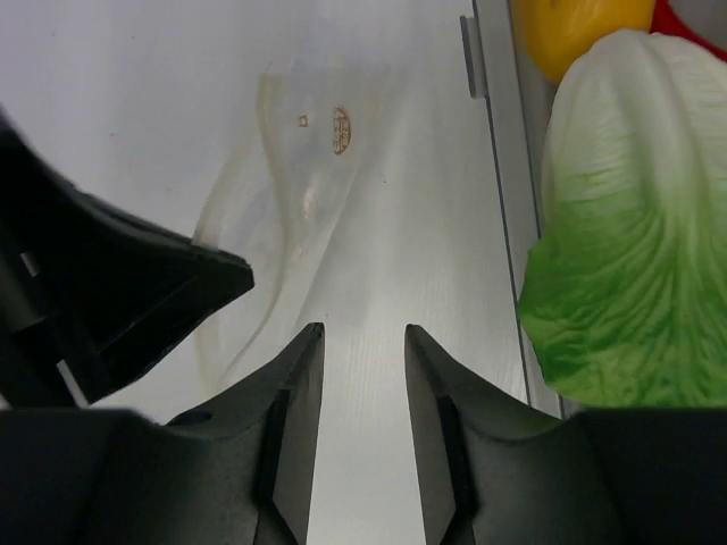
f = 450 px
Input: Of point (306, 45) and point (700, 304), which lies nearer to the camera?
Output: point (700, 304)
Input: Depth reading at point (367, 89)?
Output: 30.0 cm
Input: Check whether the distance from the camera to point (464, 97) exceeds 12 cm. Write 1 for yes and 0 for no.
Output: 1
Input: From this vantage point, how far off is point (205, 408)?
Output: 8.2 cm
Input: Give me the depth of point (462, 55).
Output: 27.8 cm
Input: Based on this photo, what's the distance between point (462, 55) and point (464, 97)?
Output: 2.6 cm
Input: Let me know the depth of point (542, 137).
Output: 20.4 cm
